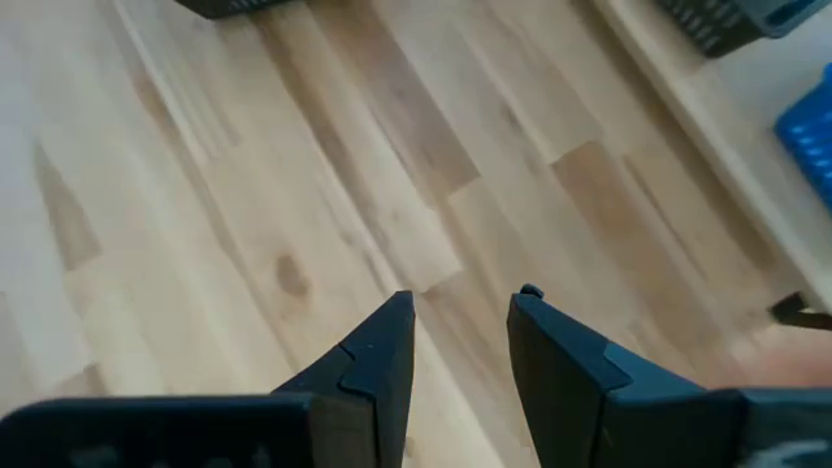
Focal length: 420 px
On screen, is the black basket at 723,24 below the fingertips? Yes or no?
No

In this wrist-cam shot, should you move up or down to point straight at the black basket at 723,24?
up

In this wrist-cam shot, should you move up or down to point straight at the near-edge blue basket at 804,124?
up

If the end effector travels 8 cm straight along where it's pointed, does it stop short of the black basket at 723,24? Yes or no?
Yes

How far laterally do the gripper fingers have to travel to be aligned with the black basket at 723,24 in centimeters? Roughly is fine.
15 right

